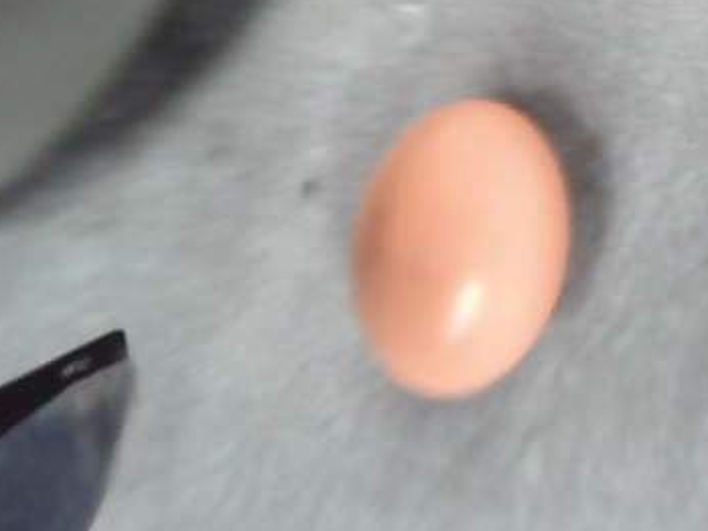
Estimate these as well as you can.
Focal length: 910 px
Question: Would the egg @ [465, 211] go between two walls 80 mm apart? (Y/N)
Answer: Y

